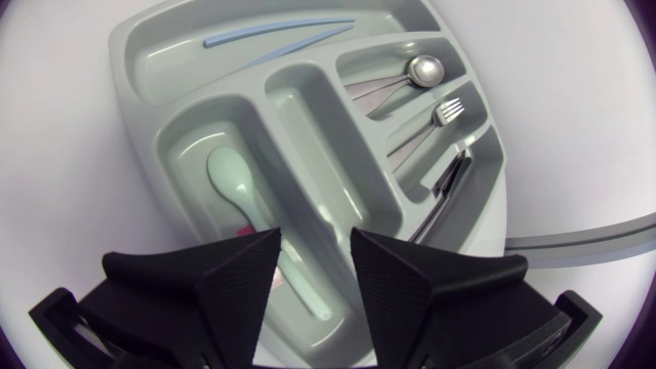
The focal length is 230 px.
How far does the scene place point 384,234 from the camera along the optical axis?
14.9 centimetres

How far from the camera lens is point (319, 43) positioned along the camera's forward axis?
0.199 metres

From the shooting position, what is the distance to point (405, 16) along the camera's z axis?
0.262 meters

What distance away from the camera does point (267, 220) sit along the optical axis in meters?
0.143

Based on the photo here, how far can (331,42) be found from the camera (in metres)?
0.207

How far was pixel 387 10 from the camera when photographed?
0.865ft

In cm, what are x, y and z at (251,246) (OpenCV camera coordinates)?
(-2.3, 2.5, 7.5)

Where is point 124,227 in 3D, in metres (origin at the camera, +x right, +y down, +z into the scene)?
(-0.119, 0.033, 0.103)

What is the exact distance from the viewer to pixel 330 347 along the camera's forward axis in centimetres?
13.6

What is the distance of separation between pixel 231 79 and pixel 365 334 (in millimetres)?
187

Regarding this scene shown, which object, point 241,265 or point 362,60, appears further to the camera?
point 362,60

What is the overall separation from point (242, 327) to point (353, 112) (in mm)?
127

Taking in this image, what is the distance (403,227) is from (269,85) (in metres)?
0.123

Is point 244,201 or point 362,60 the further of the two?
point 362,60

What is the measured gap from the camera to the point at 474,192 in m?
0.231

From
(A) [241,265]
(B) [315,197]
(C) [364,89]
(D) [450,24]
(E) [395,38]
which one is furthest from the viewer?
(D) [450,24]

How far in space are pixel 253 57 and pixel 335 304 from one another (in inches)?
7.88
